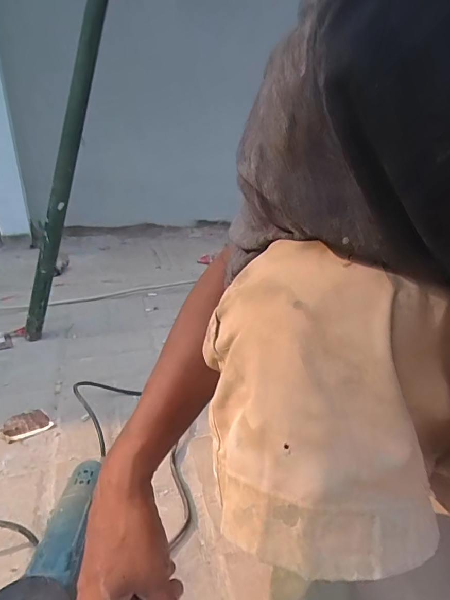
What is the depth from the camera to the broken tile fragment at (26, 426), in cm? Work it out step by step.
Edge pixels: (0, 434), (49, 417)
True size across the view ≈ 9.6 cm
Size in the image = sqrt((49 - 0)^2 + (434 - 417)^2) = 52 px
Focal length ≈ 400 px
Distance = focal length * true size / size in the image = 400 * 9.6 / 52 = 73.8 cm
